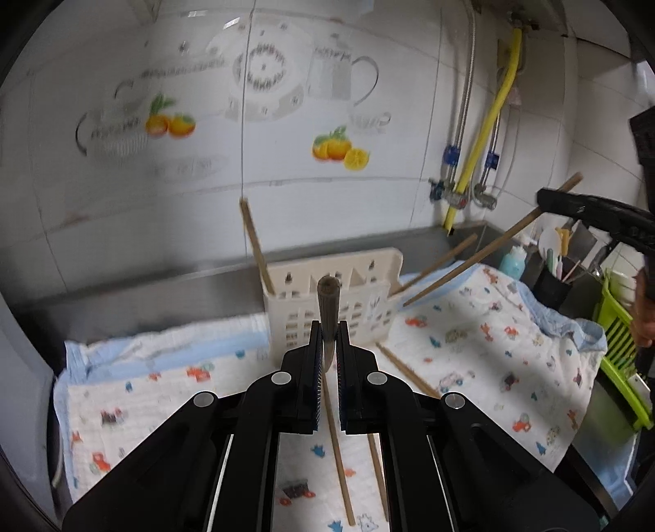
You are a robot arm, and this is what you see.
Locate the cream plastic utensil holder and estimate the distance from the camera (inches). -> [360, 304], 12.1 in
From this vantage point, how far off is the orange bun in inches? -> No orange bun in this image
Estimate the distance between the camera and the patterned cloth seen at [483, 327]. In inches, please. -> 17.1
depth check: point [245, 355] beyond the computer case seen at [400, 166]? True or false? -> Not found
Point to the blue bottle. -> [513, 262]
